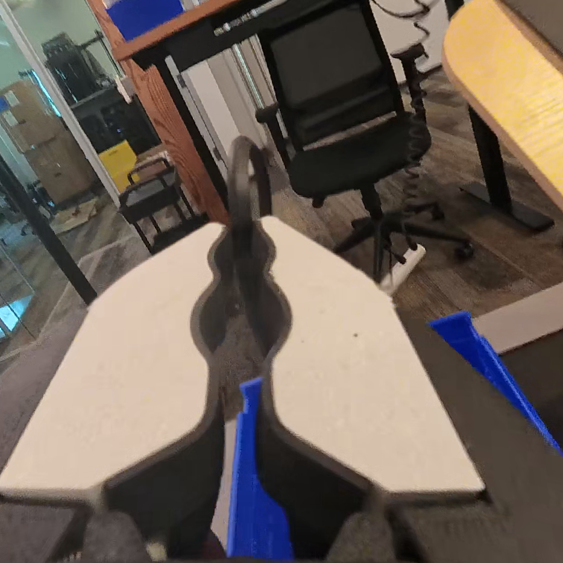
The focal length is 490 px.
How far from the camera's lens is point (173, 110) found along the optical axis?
7.968 feet

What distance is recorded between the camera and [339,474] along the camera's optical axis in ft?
0.219

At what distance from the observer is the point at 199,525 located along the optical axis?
0.365m

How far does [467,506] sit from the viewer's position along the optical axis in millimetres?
65

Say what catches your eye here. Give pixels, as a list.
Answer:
- blue bin (503, 387)
- thin black cable (243, 187)

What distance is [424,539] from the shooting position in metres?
0.061

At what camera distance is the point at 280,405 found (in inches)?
2.97

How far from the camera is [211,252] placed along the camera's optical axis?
0.359ft

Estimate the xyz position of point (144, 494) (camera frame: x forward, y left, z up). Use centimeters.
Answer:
(6.6, 1.9, -2.9)

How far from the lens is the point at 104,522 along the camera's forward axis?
59mm
